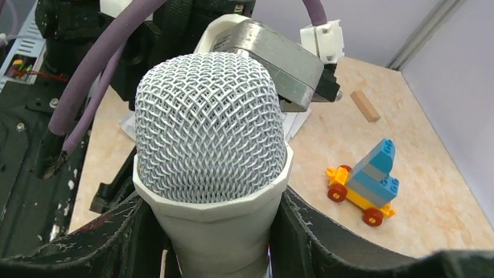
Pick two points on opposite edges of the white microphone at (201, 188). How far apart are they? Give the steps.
True size ≈ 4.1 cm
Opposite edges: (135, 187), (283, 190)
Size in pixels = √((283 − 135)² + (190 − 187)²) = 148 px
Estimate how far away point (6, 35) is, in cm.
51.5
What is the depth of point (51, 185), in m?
0.396
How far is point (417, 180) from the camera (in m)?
0.638
